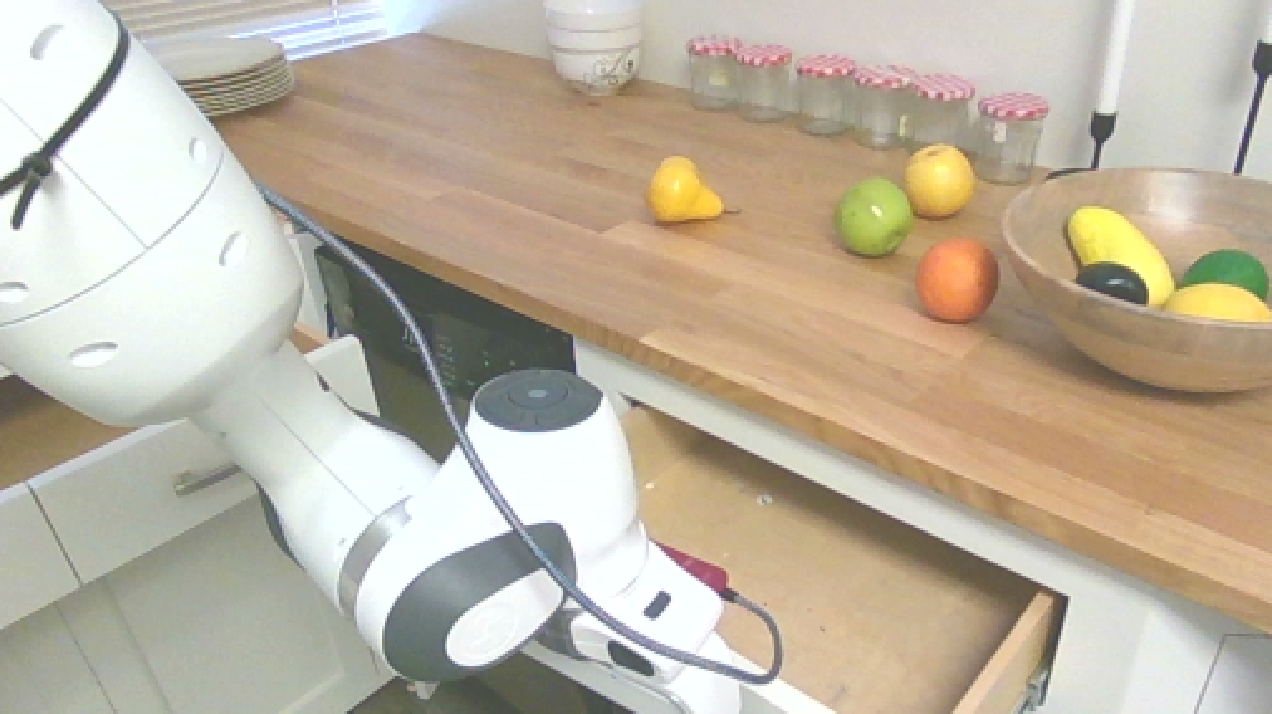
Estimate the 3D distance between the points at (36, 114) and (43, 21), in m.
0.027
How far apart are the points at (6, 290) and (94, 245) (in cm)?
2.9
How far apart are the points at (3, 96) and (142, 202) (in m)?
0.045
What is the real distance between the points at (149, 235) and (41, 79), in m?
0.052
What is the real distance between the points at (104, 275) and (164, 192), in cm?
3.2
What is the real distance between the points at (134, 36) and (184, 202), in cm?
5.7
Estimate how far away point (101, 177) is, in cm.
29.8
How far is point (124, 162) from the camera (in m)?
0.302
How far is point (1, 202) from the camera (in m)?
0.284
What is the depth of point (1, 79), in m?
0.275
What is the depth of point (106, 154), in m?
0.298
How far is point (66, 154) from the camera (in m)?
0.289
